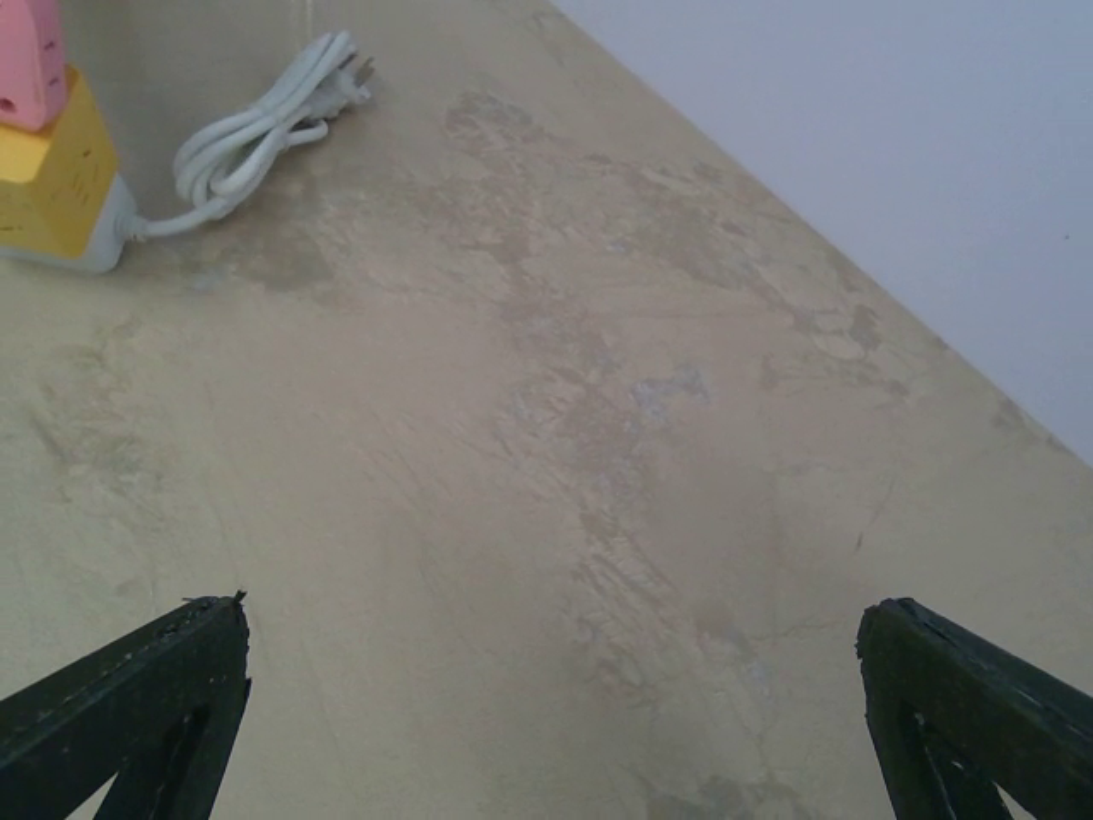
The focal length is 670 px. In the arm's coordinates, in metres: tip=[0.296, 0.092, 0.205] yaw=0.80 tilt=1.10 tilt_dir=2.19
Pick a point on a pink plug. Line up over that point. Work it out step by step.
Pink plug: at (31, 46)
Spot straight below the gripper: (383, 780)
Gap right in the image: about -0.163 m
Gap up in the image: about 0.202 m
Image right, in the arm's axes = (cos(yaw), sin(yaw)) = (cos(0.80), sin(0.80)) = (0.697, 0.717)
Image up, in the arm's axes = (-sin(yaw), cos(yaw)) = (-0.717, 0.697)
Move = gap right * image right + gap up * image up = -0.163 * (0.697, 0.717) + 0.202 * (-0.717, 0.697) = (-0.258, 0.024) m
Target = tip + move = (0.296, 0.092) + (-0.258, 0.024) = (0.038, 0.116) m
Distance to move = sqrt((-0.258)^2 + 0.024^2) = 0.259 m
Lined up before the move (within 0.02 m)? 0.259 >= 0.02, so no
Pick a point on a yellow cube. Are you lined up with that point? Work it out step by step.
Yellow cube: at (58, 171)
Spot straight below the gripper: (383, 780)
Gap right in the image: about -0.165 m
Gap up in the image: about 0.198 m
Image right, in the arm's axes = (cos(yaw), sin(yaw)) = (cos(0.80), sin(0.80)) = (0.697, 0.717)
Image up, in the arm's axes = (-sin(yaw), cos(yaw)) = (-0.717, 0.697)
Move = gap right * image right + gap up * image up = -0.165 * (0.697, 0.717) + 0.198 * (-0.717, 0.697) = (-0.257, 0.020) m
Target = tip + move = (0.296, 0.092) + (-0.257, 0.020) = (0.039, 0.112) m
Distance to move = sqrt((-0.257)^2 + 0.020^2) = 0.258 m
Lined up (within 0.02 m)? 0.258 >= 0.02, so no
